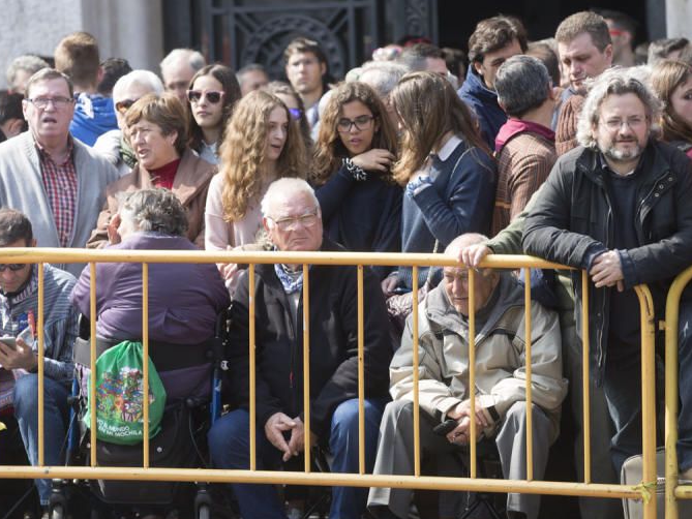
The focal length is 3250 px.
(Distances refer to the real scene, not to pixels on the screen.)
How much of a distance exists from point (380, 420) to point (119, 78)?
5.56 m

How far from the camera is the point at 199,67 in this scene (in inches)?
671

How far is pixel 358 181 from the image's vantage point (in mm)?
13699

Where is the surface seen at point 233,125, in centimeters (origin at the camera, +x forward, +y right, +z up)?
(1392, -48, 57)

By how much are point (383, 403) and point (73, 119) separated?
492cm

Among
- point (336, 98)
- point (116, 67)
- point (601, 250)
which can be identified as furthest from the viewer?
point (116, 67)

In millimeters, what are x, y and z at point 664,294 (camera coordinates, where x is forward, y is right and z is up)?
(11604, 1135, -123)

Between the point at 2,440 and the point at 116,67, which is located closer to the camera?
the point at 2,440

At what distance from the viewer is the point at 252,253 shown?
11942 mm

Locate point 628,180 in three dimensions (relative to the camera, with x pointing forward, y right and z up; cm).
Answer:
(1163, 101, 28)

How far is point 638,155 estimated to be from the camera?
38.1ft

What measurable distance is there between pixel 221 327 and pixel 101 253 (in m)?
0.69

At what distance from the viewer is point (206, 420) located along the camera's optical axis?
1262 centimetres

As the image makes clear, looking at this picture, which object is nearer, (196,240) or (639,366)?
(639,366)

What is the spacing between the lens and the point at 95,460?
40.4 feet

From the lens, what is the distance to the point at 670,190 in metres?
11.5

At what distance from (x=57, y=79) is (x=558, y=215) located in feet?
11.7

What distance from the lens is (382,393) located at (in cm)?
1236

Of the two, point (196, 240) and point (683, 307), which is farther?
point (196, 240)

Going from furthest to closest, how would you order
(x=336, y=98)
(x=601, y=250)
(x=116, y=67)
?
1. (x=116, y=67)
2. (x=336, y=98)
3. (x=601, y=250)

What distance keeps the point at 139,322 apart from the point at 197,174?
2.14 metres

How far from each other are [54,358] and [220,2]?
707 centimetres

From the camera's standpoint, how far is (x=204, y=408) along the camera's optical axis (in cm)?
1265
